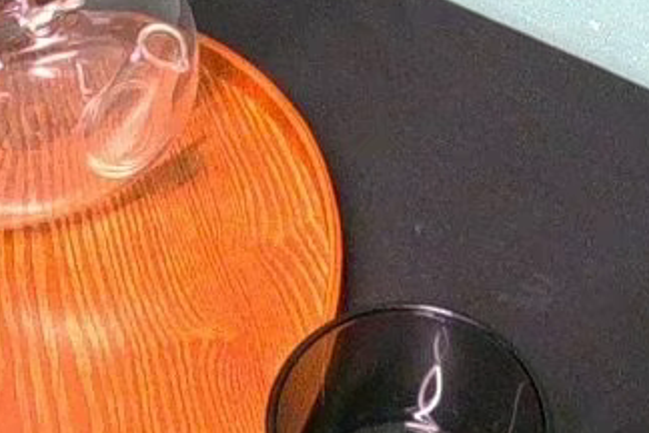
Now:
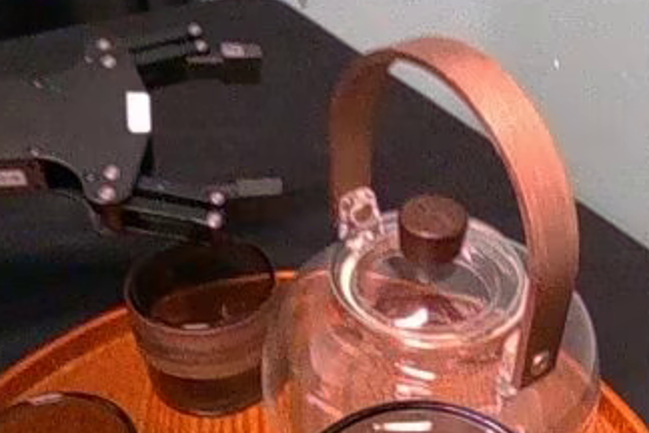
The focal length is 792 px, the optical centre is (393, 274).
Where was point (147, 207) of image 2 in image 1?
out of view
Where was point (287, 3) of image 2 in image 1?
out of view
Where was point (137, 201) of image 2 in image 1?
out of view
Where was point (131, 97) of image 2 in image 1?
out of view
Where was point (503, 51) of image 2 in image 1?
out of view
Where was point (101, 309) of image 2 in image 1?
out of view
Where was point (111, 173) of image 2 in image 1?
out of view
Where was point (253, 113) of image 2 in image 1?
out of view
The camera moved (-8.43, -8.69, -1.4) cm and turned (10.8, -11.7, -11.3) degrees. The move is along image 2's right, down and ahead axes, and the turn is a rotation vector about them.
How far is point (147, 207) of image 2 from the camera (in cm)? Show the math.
Match in image 1: out of view, so can't triangulate
Depth by eye ≈ 31.5 cm
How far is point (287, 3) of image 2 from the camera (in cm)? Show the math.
Match in image 1: out of view, so can't triangulate
Depth by eye ≈ 80.2 cm
